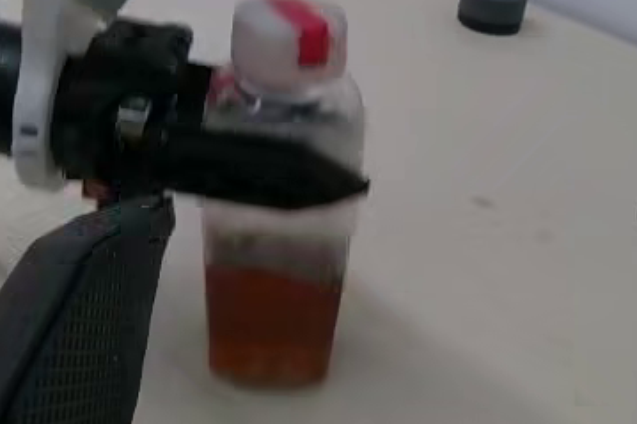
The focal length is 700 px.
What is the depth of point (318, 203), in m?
0.223
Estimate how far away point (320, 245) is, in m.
0.247
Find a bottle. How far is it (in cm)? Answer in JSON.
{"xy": [274, 265], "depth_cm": 25.0}
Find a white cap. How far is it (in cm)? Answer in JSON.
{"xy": [290, 39], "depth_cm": 21.4}
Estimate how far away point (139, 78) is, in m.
0.222
